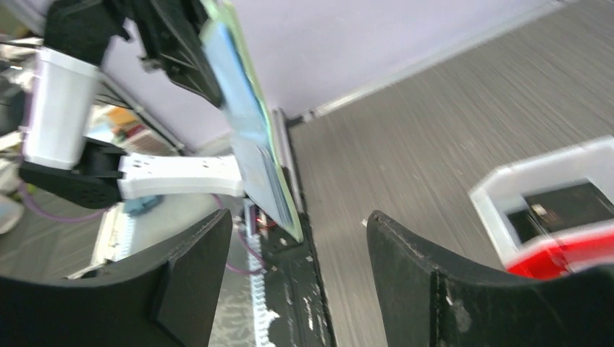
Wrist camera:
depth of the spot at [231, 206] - 72.5 cm
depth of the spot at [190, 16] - 24.7 cm
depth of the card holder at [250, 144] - 23.0 cm
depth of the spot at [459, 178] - 54.0 cm
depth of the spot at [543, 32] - 64.0 cm
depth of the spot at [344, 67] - 79.0 cm
